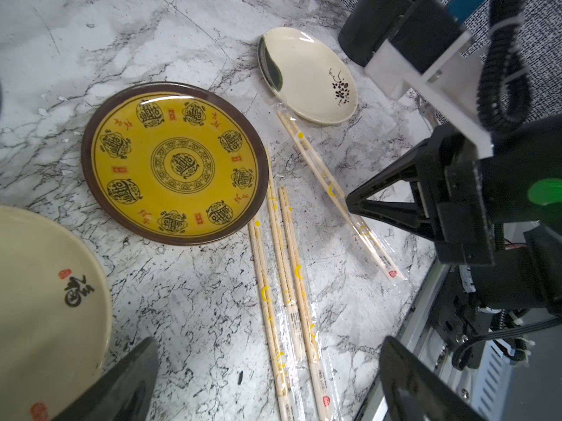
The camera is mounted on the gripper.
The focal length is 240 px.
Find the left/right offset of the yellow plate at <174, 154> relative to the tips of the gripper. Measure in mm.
left by 80 millimeters
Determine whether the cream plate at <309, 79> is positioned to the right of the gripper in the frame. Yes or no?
yes
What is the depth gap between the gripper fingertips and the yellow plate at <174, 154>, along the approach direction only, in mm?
around 146 millimeters
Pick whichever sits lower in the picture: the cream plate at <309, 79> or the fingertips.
the fingertips
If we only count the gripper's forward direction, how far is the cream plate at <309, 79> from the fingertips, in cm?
around 29.8 centimeters
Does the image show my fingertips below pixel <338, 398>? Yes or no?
no
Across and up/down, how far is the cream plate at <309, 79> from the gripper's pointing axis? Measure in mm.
right by 61 millimeters and up by 96 millimeters
